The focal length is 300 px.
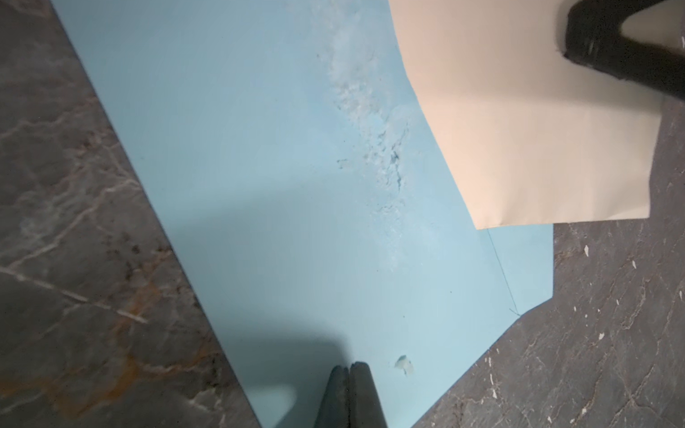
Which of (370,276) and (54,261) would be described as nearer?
(54,261)

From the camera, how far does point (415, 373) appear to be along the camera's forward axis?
110 millimetres

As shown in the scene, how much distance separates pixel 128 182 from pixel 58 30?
0.036m

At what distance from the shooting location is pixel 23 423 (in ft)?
0.219

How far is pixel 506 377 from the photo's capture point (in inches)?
5.24

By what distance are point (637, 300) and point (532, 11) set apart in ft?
0.642

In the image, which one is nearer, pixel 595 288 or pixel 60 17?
pixel 60 17

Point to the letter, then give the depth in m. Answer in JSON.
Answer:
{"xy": [507, 120], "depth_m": 0.112}

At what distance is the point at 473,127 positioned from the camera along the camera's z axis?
0.373ft

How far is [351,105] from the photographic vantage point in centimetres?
10.0

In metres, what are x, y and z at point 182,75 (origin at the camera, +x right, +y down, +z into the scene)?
(-0.043, -0.035, 0.082)

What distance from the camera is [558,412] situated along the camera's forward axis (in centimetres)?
14.9

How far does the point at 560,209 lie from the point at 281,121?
113 millimetres

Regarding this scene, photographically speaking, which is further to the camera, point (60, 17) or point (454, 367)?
point (454, 367)

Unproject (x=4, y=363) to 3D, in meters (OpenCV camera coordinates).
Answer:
(-0.071, 0.030, 0.066)

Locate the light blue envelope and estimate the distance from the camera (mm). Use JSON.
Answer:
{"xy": [293, 145], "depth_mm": 93}

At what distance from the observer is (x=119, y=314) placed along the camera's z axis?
2.94 inches

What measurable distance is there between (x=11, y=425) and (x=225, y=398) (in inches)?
1.66

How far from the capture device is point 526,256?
0.140m
